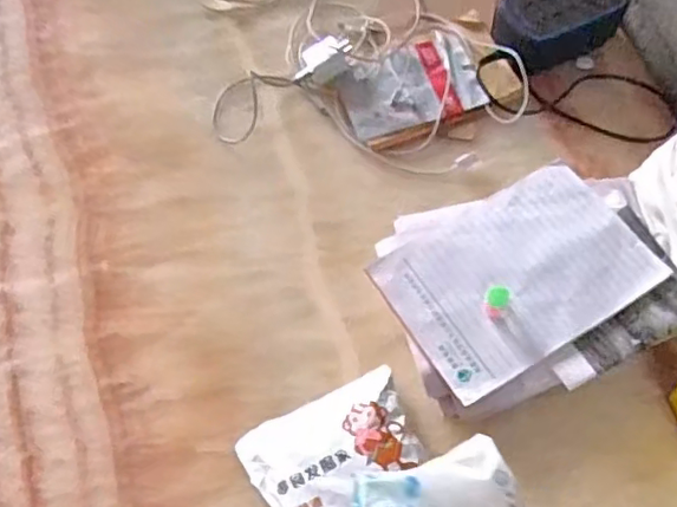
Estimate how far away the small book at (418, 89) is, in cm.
86.5
